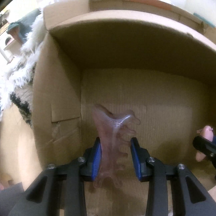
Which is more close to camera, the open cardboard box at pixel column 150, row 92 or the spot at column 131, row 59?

The spot at column 131, row 59

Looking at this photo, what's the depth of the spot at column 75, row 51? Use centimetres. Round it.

Around 10 cm

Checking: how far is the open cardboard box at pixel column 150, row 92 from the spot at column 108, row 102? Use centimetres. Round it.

Around 7 cm

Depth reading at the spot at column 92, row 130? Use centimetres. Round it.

Around 16 cm

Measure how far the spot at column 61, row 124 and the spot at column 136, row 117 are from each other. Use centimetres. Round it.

Around 11 cm

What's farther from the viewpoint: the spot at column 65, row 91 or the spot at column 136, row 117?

The spot at column 136, row 117

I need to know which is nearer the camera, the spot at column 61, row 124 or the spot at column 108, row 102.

The spot at column 61, row 124

